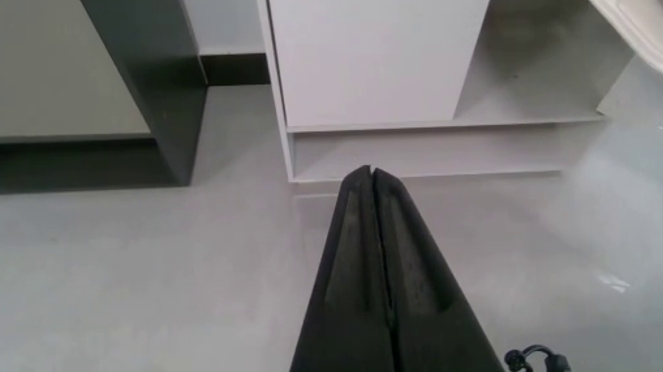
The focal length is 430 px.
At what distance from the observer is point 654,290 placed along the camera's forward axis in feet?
1.932

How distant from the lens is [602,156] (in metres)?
0.720

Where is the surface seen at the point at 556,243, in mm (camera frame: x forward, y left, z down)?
(632, -337, 87)

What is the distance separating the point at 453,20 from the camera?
45.8cm

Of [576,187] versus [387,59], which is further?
[576,187]

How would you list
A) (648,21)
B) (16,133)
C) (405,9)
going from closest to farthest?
(648,21) → (405,9) → (16,133)

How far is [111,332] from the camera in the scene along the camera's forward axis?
1.852 feet

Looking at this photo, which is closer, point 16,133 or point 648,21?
point 648,21

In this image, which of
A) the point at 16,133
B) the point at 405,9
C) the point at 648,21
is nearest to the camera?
the point at 648,21

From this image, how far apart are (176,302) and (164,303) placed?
1.6 cm

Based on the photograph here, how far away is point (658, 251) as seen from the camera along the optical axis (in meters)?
0.623

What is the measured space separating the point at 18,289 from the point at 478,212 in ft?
2.243

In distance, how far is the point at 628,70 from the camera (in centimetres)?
52.0

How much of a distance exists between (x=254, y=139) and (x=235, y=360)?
1.202 ft

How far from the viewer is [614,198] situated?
2.213ft

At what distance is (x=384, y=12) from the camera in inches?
17.67

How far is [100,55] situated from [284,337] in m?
0.403

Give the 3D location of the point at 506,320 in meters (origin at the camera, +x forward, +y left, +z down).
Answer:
(0.568, -0.235, 0.182)

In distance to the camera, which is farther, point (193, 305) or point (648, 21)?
point (193, 305)

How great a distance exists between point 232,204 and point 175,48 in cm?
25.4

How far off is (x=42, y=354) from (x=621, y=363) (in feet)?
2.466

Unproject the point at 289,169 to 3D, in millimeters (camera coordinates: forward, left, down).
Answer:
(662, 65, -25)

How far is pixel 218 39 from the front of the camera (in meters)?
0.761
